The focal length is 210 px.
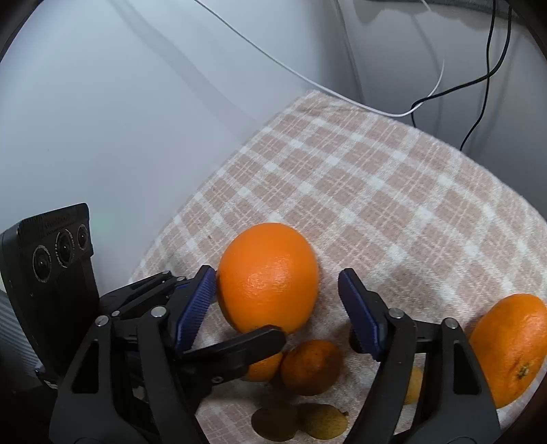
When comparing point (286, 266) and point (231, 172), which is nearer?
point (286, 266)

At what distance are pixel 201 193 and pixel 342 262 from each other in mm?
172

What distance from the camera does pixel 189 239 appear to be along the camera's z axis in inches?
7.88

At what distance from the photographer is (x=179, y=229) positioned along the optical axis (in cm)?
21.5

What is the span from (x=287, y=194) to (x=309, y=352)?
12.3cm

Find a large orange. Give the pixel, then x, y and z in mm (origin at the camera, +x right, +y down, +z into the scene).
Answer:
(268, 276), at (-3, 27, 92)

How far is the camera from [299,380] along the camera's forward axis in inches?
3.13

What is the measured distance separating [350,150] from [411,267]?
110 mm

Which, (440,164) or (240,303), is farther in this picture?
(440,164)

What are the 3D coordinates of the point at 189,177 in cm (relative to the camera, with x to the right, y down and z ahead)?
(-10.3, -4.7, 23.7)

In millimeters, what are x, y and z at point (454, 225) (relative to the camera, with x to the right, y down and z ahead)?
(117, 7, 100)

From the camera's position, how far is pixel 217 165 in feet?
0.805

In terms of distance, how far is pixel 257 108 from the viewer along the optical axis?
9.69 inches

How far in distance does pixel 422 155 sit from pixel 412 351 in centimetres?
14.6

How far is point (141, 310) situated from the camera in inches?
4.32

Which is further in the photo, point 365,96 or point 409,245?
point 365,96

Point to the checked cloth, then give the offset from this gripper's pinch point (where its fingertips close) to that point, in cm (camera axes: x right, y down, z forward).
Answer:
(376, 191), offset (7.3, -5.4, 1.1)

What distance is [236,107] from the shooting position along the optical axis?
0.230 metres

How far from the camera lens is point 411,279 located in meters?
0.101
